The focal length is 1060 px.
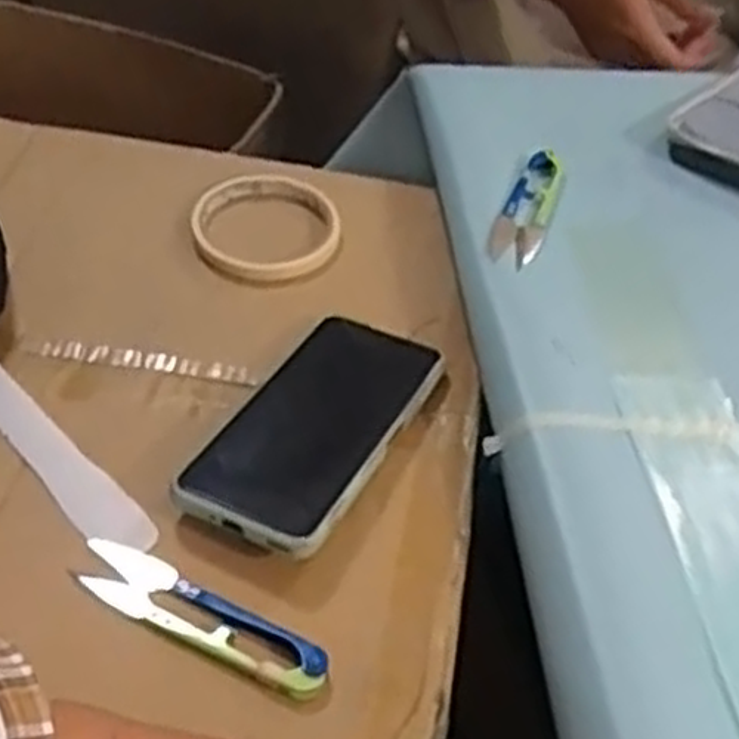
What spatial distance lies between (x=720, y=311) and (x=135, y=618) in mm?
348

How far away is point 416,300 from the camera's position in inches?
23.76

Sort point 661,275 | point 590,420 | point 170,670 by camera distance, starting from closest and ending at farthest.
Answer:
point 170,670 < point 590,420 < point 661,275

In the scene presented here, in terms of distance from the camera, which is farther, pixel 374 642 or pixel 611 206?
pixel 611 206

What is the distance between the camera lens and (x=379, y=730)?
421 millimetres

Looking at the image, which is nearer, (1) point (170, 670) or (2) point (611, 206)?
(1) point (170, 670)

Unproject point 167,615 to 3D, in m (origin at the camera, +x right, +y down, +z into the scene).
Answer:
(-0.085, 0.103, 0.445)

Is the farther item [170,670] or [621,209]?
[621,209]

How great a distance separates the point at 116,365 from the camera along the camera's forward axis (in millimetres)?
564

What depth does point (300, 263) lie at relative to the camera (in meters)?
0.624

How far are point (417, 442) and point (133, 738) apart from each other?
224 millimetres

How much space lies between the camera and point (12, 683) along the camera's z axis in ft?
0.937

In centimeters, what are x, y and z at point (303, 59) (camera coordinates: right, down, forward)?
(-10.7, -49.6, 167.8)

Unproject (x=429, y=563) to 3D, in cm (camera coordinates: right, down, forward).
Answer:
(2.6, 8.7, 48.3)

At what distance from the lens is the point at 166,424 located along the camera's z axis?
539mm

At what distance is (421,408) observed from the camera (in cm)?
54.4

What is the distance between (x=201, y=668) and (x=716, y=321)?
0.326 metres

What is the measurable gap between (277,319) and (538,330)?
0.480 feet

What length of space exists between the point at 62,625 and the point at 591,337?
292 mm

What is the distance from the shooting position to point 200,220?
64.4cm

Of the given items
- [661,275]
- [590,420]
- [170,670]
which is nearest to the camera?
[170,670]

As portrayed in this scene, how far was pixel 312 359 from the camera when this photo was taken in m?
0.553

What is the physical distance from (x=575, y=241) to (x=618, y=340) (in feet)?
0.290
